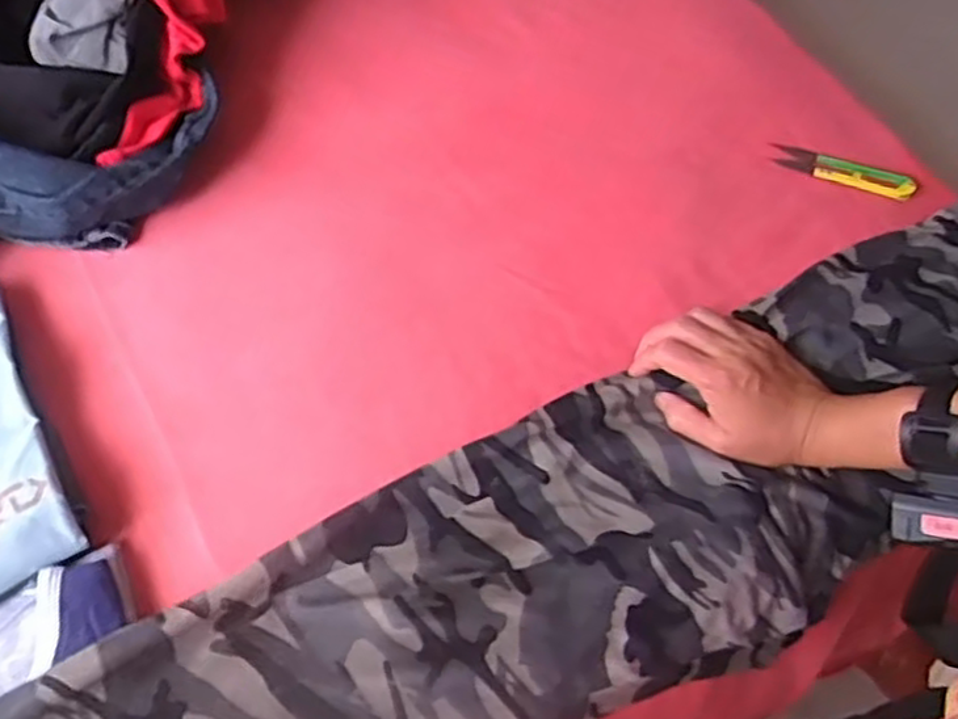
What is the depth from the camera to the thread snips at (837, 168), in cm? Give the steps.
Edge pixels: (774, 147), (918, 186)
True size across the view: about 12.4 cm
Size in pixels = sqrt((918 - 774)^2 + (186 - 147)^2) = 149 px
Focal length: about 850 px
Distance from the camera = focal length * true size / size in pixels = 850 * 12.4 / 149 = 70.7 cm
